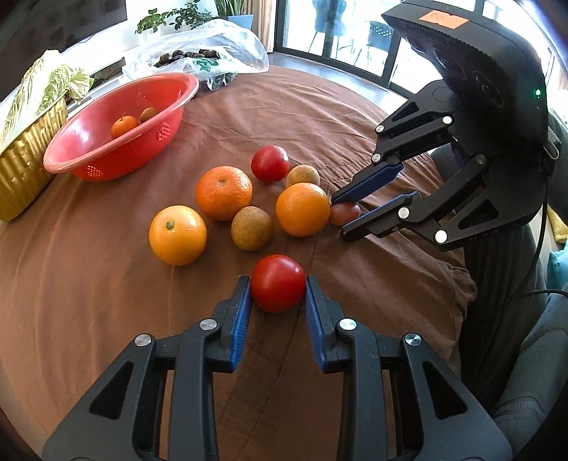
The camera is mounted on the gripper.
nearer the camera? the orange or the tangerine the orange
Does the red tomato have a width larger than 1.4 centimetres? yes
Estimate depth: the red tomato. 10.5 centimetres
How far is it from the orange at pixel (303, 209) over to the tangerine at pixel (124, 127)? 23.5 centimetres
